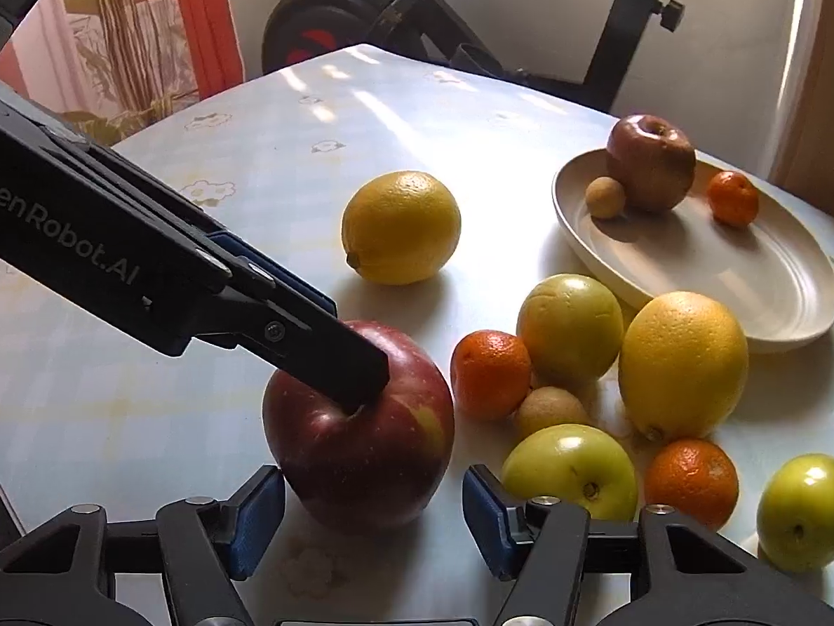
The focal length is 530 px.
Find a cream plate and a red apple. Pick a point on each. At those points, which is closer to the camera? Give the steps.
Cream plate: pixel (750, 278), depth: about 26.7 cm
Red apple: pixel (361, 460), depth: about 12.6 cm
Compare the depths: 12.6 < 26.7
Closer to the camera: red apple
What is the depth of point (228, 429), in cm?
22.2
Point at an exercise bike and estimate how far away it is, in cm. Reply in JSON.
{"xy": [432, 6], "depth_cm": 82.1}
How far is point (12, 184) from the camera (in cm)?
7.1
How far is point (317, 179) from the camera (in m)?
0.36
